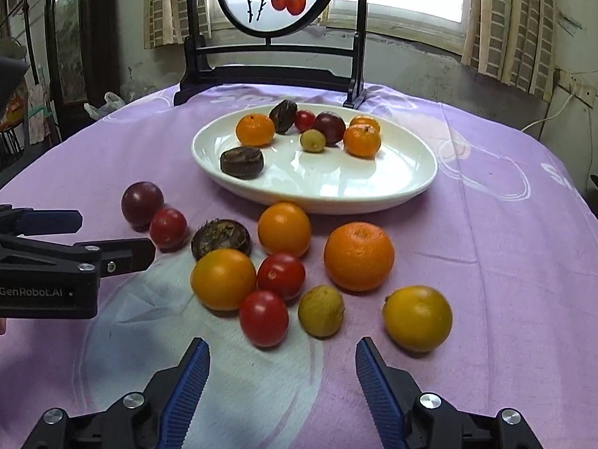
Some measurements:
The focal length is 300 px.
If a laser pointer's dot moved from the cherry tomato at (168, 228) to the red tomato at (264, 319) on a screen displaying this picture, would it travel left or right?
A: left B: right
B
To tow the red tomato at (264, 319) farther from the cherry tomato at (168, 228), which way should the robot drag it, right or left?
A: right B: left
A
